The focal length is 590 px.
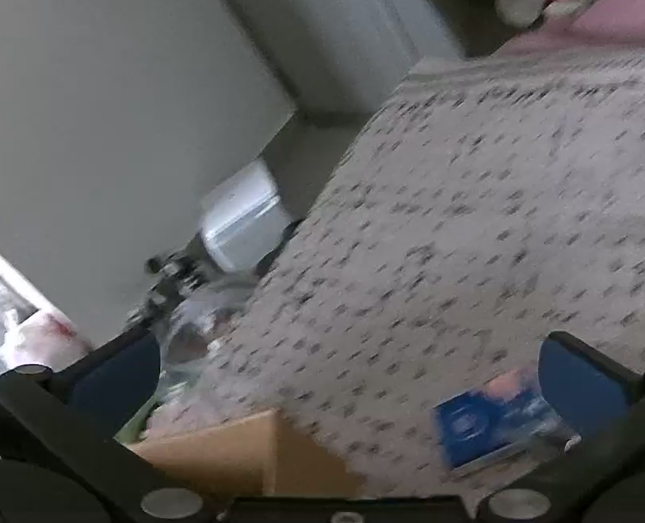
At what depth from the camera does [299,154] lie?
1.689 m

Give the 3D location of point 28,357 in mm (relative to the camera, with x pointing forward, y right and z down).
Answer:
(1271, -694, 242)

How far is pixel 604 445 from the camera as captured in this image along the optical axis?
2.66 inches

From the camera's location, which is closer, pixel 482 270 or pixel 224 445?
pixel 224 445

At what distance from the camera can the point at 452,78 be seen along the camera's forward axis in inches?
24.66

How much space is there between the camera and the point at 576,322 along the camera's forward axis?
0.368 m

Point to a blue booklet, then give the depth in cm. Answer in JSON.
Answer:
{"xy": [498, 430], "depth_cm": 32.9}

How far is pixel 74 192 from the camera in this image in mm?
1309

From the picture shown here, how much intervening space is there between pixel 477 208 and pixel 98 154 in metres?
1.103

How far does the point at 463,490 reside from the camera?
1.109ft

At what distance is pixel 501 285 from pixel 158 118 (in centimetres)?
120.9

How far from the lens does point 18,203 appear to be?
3.984ft

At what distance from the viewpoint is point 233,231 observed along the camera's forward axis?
1.358 m

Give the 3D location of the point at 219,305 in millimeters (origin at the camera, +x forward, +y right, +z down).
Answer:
(1228, -214, 95)

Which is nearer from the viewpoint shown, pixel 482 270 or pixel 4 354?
pixel 482 270

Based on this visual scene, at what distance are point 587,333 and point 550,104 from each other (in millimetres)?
243

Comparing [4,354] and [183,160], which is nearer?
[4,354]

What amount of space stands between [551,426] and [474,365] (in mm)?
93
